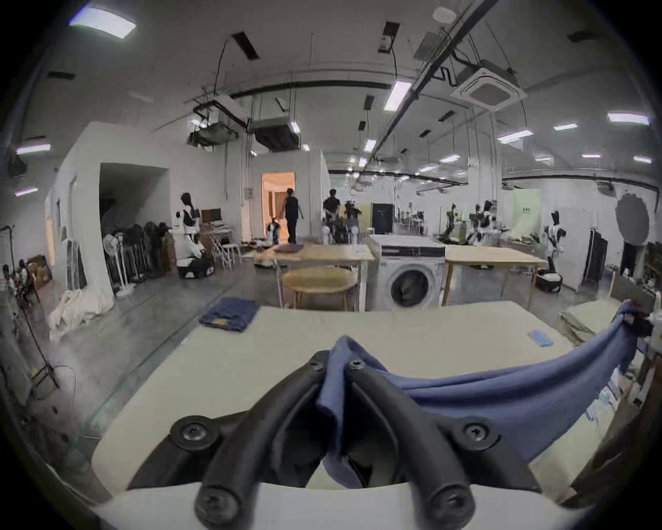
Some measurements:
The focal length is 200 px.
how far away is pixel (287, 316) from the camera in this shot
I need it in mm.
Somewhere near 974 mm.
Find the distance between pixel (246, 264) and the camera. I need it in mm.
It's 3998 mm away.
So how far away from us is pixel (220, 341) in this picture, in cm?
Around 71.5 cm.
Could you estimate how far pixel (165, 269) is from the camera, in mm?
Its depth is about 3338 mm.
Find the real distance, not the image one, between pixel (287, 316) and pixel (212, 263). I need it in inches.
About 121.1 in apart.
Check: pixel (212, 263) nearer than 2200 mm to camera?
Nope
